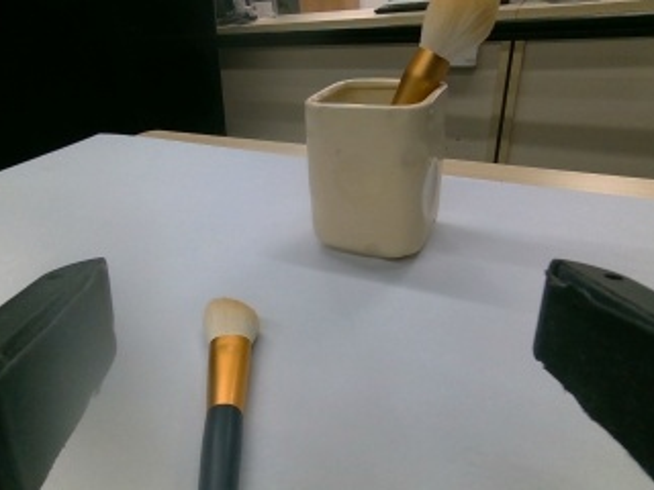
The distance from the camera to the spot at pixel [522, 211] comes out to 37.7cm.
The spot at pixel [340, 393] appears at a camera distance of 21.9cm.
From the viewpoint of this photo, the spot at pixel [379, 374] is 22.9cm away.
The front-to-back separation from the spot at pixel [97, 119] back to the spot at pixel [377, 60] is 36.7cm.
